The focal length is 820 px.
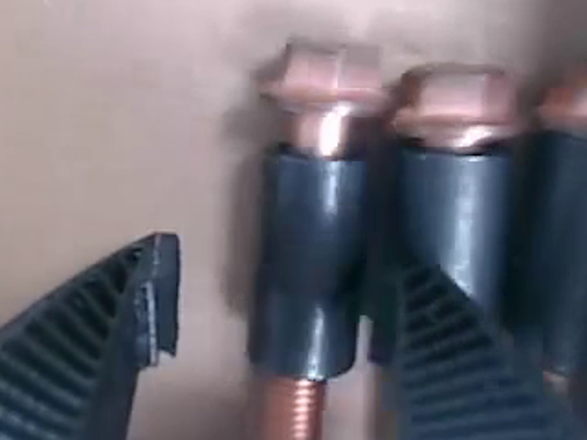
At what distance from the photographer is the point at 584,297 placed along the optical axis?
0.445 feet

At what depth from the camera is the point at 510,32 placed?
0.457 ft

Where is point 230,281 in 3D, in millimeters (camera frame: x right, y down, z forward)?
(-12, 11, 155)

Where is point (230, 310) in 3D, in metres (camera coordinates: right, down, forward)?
(-0.012, 0.017, 0.156)

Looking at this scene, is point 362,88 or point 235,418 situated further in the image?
point 235,418

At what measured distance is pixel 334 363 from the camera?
0.14m

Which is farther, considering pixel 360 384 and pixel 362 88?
pixel 360 384

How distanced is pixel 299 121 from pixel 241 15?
0.02 m

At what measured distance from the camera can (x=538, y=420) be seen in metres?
0.10

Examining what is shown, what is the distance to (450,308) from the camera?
0.377 feet

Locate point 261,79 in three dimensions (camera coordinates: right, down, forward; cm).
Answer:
(-0.6, -2.5, 14.6)

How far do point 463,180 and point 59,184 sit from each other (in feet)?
0.24

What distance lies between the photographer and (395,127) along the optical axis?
0.14 m

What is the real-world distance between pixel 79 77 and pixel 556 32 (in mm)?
84

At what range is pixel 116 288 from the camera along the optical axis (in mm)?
120

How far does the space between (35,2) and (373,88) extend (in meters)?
0.07

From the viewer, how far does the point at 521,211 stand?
0.465 ft

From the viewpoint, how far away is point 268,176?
138 millimetres

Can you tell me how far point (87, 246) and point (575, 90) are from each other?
3.56 inches
